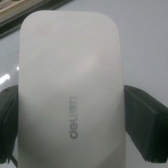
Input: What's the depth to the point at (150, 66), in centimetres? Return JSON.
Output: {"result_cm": 22.1}
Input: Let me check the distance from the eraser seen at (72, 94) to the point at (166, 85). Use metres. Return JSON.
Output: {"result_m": 0.169}
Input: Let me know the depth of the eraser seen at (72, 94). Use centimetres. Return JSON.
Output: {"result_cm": 9.3}
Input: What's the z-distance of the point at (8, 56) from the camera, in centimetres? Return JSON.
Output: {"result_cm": 14.9}
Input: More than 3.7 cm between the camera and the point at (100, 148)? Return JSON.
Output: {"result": true}
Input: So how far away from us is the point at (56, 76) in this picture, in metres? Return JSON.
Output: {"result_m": 0.093}
